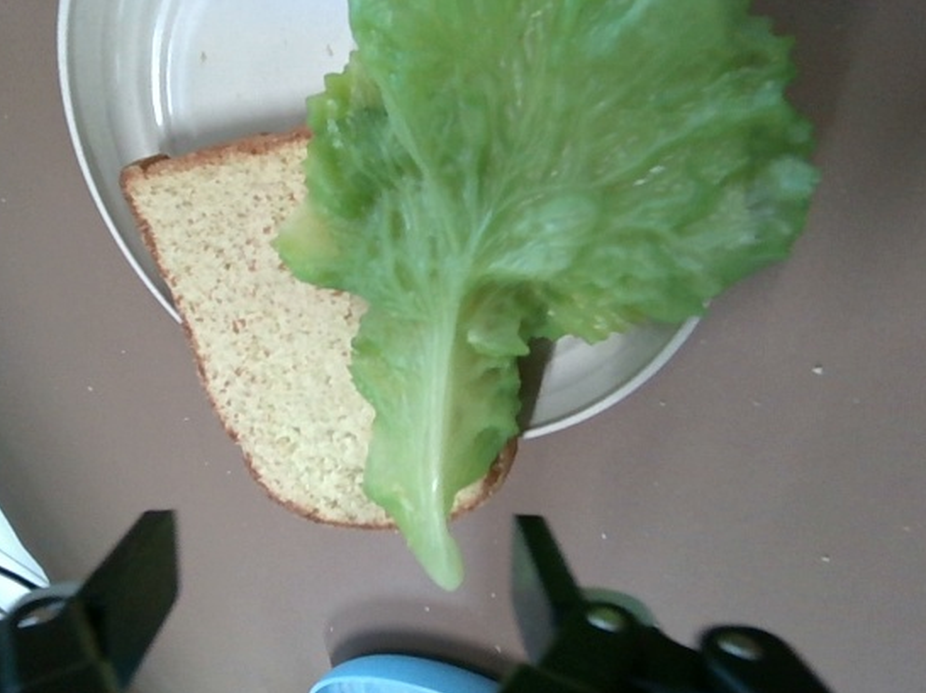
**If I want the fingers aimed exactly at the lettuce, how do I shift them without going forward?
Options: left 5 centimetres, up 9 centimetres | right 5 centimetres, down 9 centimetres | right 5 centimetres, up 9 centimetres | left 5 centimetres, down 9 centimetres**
right 5 centimetres, up 9 centimetres

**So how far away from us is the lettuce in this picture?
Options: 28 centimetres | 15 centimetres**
15 centimetres

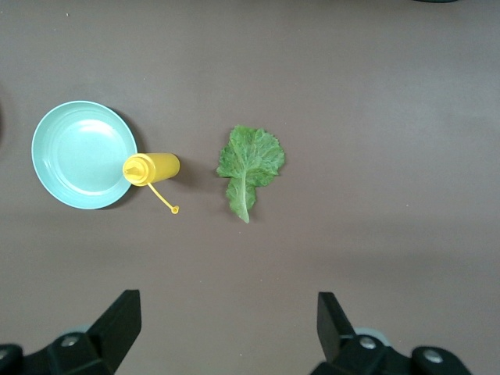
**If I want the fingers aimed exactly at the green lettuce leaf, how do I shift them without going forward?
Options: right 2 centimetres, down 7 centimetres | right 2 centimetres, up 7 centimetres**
right 2 centimetres, up 7 centimetres

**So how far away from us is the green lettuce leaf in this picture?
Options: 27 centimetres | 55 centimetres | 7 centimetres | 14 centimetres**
55 centimetres

